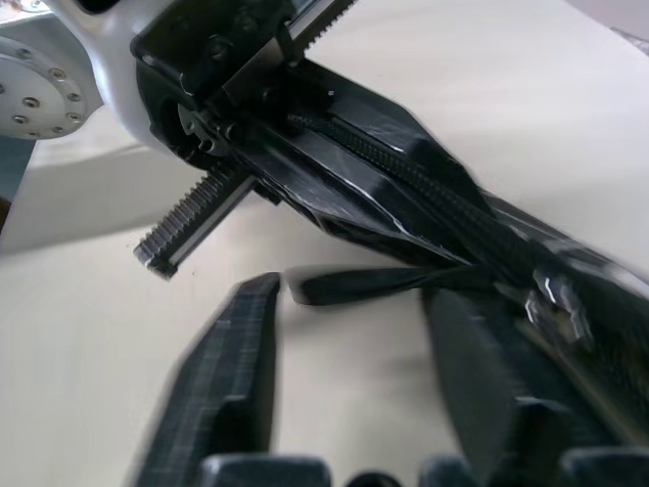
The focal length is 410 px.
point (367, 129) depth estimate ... 0.10 m
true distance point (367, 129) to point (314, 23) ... 0.03 m
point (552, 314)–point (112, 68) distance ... 0.12 m
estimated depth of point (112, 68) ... 0.11 m
